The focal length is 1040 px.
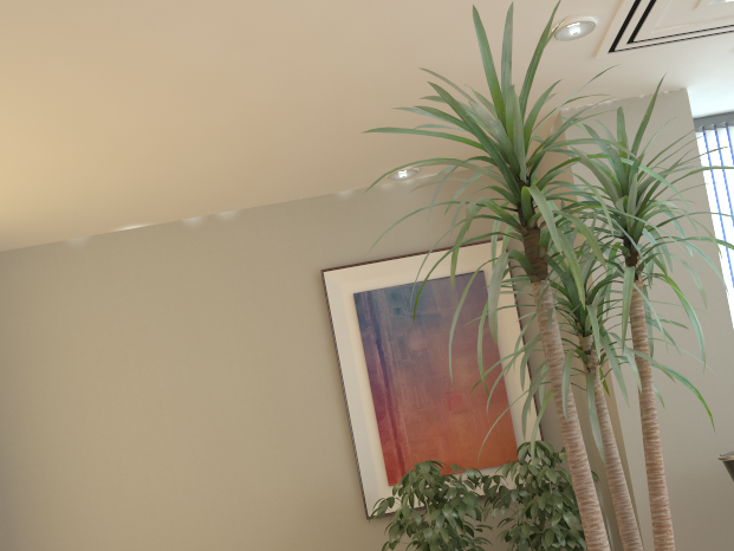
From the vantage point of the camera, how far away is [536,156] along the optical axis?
2.53 m

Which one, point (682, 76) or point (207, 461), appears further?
point (207, 461)

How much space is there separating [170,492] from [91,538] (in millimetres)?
618

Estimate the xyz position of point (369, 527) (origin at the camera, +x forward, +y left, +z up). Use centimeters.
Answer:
(698, -1, -171)

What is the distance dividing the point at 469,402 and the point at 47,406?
9.46 feet

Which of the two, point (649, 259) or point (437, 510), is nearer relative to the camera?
point (649, 259)

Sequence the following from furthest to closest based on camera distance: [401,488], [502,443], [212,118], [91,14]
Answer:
[502,443] > [401,488] > [212,118] > [91,14]

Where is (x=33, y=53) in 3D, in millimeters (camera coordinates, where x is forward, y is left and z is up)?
(4657, 1392, 908)

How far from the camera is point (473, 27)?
204 inches

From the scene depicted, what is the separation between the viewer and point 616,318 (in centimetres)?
630

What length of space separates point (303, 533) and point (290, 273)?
5.89 feet

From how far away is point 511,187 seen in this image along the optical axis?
2.56m

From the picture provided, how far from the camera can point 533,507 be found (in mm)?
6057

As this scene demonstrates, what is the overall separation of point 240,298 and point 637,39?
3.14m

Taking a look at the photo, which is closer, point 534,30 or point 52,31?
point 52,31

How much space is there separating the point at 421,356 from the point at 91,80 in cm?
304

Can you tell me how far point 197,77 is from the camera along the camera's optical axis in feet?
17.0

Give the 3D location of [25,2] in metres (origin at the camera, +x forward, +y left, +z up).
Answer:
(4.25, 1.29, 1.01)

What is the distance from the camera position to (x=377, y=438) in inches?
279

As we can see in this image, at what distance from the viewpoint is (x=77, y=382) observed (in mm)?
7205

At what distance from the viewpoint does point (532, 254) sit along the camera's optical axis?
253cm

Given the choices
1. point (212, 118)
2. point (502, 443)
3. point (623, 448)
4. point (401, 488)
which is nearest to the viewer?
point (212, 118)

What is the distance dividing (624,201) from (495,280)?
1.49ft
